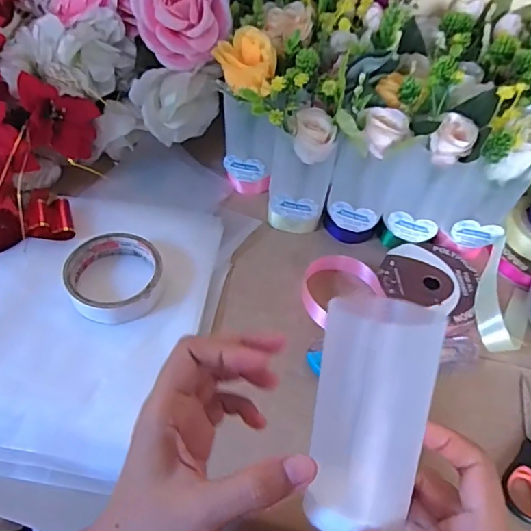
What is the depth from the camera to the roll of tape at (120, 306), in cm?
44.5
